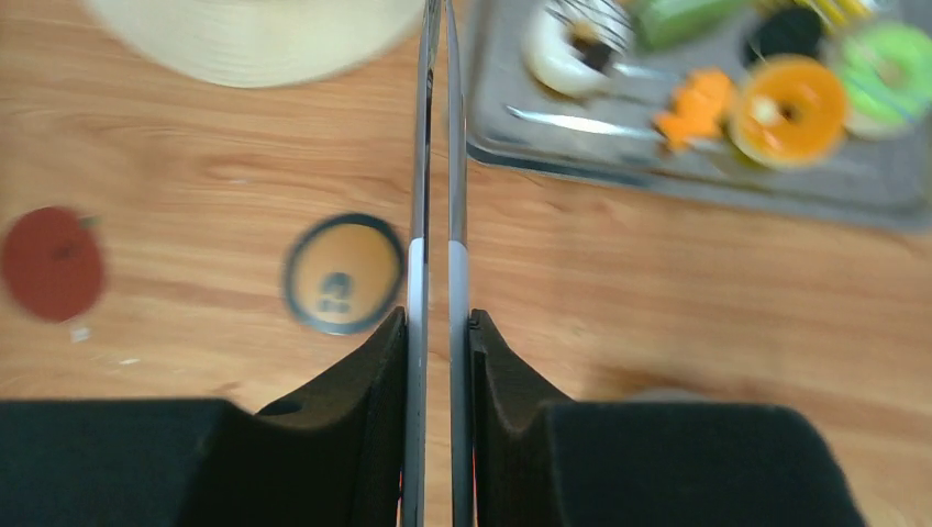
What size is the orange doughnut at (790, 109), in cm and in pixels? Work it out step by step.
Real size ≈ 7.0 cm
Opposite edges: (775, 167), (810, 59)
Size in pixels = √((810 - 775)² + (167 - 59)²) = 114 px
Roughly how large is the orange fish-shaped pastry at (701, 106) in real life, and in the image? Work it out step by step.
Real size ≈ 5.9 cm
Opposite edges: (671, 150), (725, 74)
Size in pixels = √((725 - 671)² + (150 - 74)²) = 93 px
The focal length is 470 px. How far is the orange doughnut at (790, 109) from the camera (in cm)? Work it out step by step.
Depth = focal length · real size / size in pixels = 470 · 7.0 / 114 = 28.9 cm
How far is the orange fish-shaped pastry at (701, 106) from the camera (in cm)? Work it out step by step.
Depth = focal length · real size / size in pixels = 470 · 5.9 / 93 = 29.8 cm
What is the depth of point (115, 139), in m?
0.346
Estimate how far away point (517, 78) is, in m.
0.336
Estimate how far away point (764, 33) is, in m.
0.320
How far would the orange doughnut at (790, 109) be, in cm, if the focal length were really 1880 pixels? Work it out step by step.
Depth = focal length · real size / size in pixels = 1880 · 7.0 / 114 = 115.4 cm
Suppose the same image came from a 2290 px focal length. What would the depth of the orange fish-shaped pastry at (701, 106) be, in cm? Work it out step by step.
Depth = focal length · real size / size in pixels = 2290 · 5.9 / 93 = 145.3 cm
